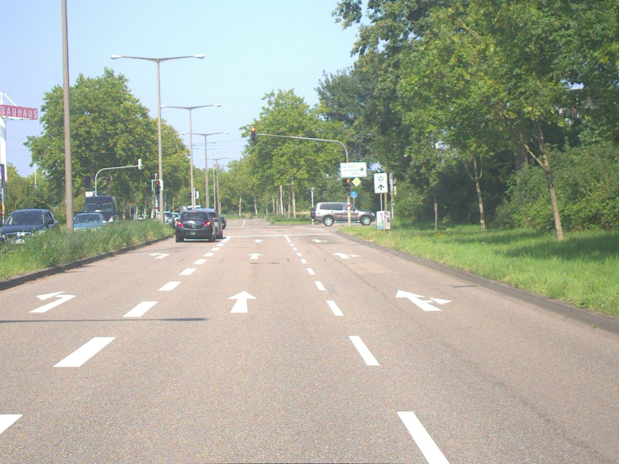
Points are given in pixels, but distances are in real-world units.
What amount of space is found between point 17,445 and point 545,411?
395 centimetres

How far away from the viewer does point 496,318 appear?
1819 centimetres

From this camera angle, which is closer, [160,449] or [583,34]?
[160,449]

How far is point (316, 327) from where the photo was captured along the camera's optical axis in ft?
56.3

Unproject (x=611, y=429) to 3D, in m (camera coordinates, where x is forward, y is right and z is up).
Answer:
(9.19, 2.09, -1.35)

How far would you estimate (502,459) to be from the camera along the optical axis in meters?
8.09

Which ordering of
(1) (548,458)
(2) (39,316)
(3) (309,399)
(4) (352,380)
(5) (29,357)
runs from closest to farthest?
(1) (548,458), (3) (309,399), (4) (352,380), (5) (29,357), (2) (39,316)

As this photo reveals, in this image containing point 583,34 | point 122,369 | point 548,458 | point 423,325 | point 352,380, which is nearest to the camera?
point 548,458

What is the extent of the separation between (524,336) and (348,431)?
278 inches

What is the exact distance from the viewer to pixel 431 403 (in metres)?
10.4

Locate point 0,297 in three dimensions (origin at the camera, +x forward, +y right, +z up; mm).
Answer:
(22146, -5183, -1094)

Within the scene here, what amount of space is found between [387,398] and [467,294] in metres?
13.0

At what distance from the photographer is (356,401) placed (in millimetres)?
10472

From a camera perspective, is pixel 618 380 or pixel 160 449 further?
pixel 618 380

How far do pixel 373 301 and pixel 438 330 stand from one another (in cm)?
530

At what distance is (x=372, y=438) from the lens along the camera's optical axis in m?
8.80

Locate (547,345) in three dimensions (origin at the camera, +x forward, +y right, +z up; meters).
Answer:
(14.41, 2.58, -1.23)

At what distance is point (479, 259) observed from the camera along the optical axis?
29673 millimetres

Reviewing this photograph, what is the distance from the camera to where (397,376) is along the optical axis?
477 inches

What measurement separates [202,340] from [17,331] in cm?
245

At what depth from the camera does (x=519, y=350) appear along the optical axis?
46.8 ft

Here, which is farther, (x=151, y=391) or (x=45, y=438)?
(x=151, y=391)

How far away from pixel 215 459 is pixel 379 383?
351 centimetres
